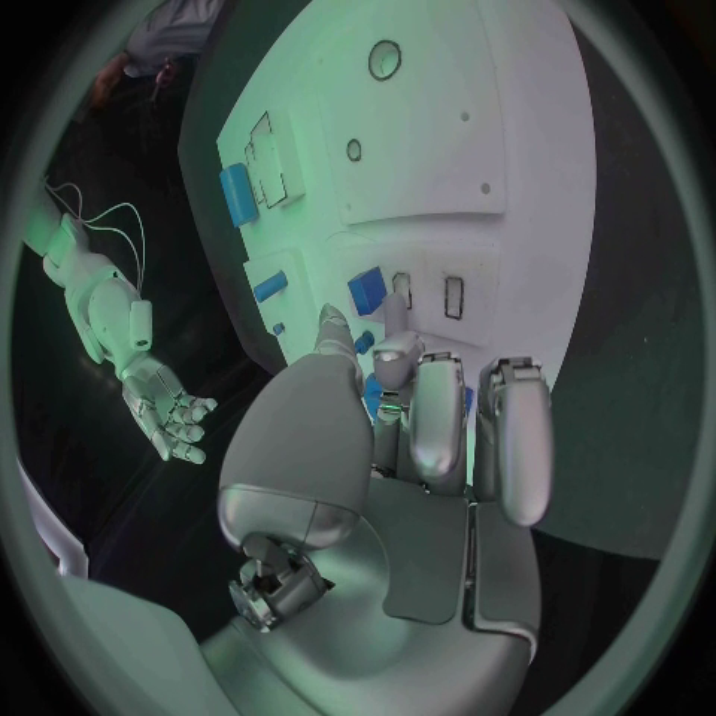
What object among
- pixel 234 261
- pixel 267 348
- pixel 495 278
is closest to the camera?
pixel 495 278

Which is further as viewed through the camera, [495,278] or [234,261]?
[234,261]

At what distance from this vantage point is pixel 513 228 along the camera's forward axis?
0.083 m

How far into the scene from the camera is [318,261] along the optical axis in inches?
7.34

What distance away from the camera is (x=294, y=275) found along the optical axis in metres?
0.201

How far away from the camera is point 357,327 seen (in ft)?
0.670

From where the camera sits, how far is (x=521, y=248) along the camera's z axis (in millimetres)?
85

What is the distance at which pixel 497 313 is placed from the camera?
11.2cm

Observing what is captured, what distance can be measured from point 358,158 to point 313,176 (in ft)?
0.174

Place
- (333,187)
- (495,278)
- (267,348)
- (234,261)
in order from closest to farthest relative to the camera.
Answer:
(495,278) < (333,187) < (234,261) < (267,348)

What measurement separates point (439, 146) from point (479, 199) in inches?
1.23

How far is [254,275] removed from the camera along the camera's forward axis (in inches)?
9.95

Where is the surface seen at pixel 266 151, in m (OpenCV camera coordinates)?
(-0.089, -0.154, 0.139)

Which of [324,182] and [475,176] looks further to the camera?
[324,182]

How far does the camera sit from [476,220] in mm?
94

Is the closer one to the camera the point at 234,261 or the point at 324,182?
the point at 324,182

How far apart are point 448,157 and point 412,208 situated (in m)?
0.033

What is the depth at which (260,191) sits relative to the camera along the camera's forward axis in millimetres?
168

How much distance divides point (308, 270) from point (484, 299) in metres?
0.166

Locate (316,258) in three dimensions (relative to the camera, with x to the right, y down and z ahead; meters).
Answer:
(-0.043, -0.077, 0.186)

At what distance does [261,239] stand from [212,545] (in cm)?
66.5

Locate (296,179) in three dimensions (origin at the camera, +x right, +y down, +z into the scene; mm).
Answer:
(-57, -124, 145)

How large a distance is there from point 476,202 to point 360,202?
7.6 centimetres
